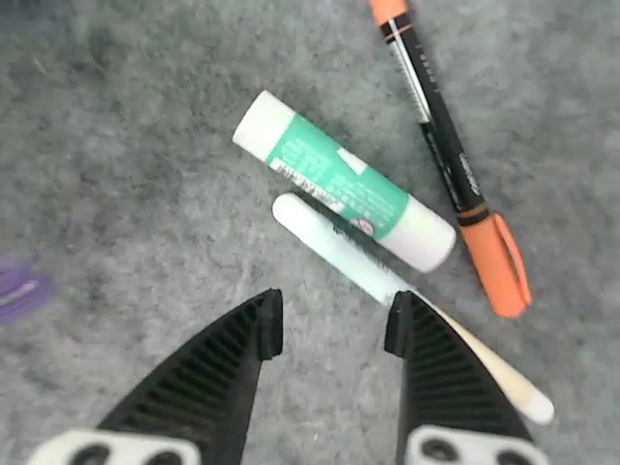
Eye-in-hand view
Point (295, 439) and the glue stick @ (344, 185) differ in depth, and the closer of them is the glue stick @ (344, 185).
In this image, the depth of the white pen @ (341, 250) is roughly sixteen centimetres.
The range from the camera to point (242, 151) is sixteen centimetres.
